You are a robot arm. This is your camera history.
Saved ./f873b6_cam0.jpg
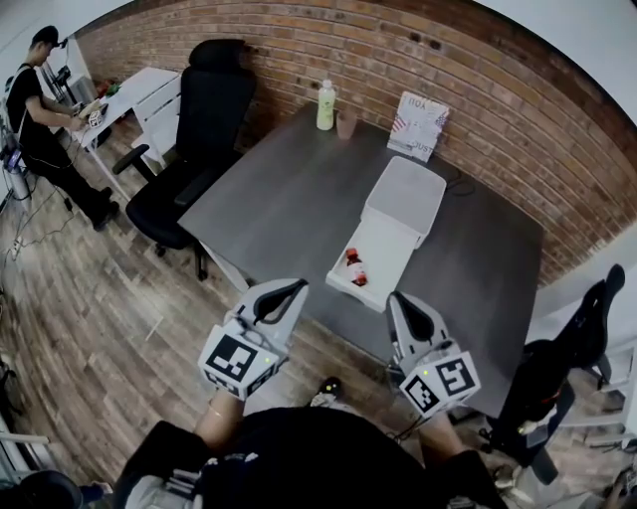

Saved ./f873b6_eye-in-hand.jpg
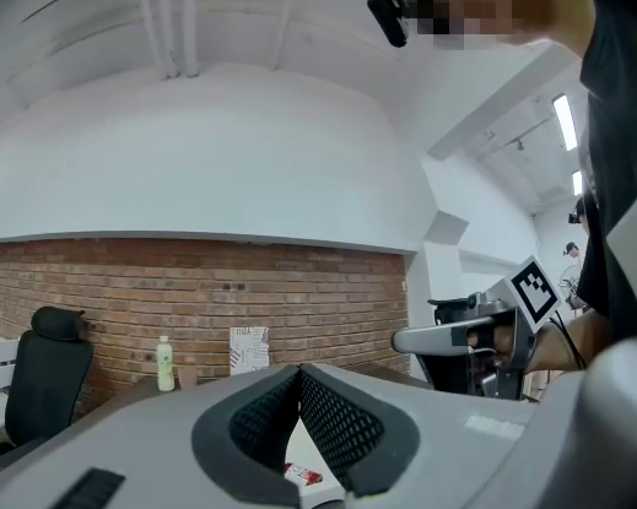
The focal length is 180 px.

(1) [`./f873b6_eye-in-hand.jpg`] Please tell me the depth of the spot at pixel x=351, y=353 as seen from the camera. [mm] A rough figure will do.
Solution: 984 mm
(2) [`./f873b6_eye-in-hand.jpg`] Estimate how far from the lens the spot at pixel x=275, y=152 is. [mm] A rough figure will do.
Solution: 1010 mm
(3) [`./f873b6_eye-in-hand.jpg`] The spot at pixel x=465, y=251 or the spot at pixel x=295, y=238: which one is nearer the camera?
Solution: the spot at pixel x=295, y=238
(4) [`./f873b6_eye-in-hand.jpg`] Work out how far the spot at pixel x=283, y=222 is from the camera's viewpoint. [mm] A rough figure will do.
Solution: 904 mm
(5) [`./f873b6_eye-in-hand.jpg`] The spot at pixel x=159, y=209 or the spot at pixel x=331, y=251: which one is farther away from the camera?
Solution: the spot at pixel x=331, y=251
